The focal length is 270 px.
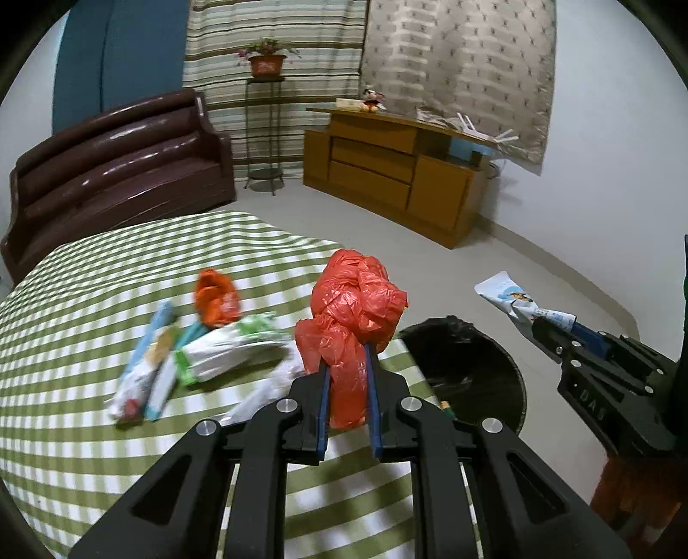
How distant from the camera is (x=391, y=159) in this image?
1338mm

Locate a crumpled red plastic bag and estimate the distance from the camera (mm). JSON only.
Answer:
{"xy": [354, 301], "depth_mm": 115}

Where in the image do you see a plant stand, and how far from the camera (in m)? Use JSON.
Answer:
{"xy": [267, 174], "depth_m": 1.837}

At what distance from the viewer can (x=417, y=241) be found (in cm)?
141.8

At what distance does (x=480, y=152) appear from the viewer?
4.013 feet

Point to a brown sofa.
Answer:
(115,172)

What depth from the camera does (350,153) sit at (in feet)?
4.967

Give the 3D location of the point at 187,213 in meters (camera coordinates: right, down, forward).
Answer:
(-1.051, -0.495, 1.461)

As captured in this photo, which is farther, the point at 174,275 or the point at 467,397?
the point at 467,397

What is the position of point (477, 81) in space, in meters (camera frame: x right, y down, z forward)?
(0.792, -1.251, 1.072)

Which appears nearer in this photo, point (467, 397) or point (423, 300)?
point (467, 397)

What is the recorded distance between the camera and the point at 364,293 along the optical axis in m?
0.118

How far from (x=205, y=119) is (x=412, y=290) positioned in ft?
6.275

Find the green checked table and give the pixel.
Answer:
[86, 430]

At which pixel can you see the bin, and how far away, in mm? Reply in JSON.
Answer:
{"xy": [464, 370], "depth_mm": 360}

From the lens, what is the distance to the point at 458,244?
145.0 centimetres

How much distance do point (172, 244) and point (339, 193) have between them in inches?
62.25

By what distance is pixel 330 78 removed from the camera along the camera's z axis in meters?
1.598

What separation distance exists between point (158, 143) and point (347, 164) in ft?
4.756

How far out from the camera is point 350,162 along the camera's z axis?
1.550 meters

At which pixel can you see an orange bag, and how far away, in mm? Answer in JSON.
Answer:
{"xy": [215, 296], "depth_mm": 183}

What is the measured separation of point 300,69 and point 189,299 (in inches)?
83.62

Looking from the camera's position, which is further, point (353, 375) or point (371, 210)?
point (371, 210)
